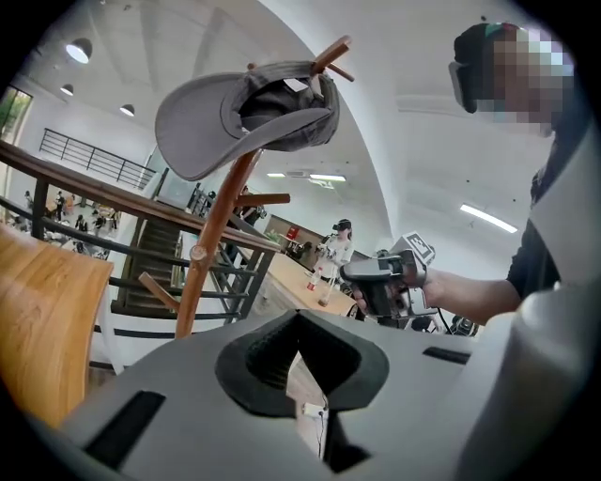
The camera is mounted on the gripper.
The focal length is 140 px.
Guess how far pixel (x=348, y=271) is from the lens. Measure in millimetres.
234 millimetres

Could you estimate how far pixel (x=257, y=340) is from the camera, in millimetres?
61 millimetres

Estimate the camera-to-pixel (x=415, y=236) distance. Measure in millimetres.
250 millimetres

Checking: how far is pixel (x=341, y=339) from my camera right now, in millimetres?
62 millimetres

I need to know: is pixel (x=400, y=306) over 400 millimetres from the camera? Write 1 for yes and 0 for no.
0

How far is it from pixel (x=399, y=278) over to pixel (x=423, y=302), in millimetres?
65 millimetres

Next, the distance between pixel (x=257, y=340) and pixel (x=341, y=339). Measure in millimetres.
42 millimetres

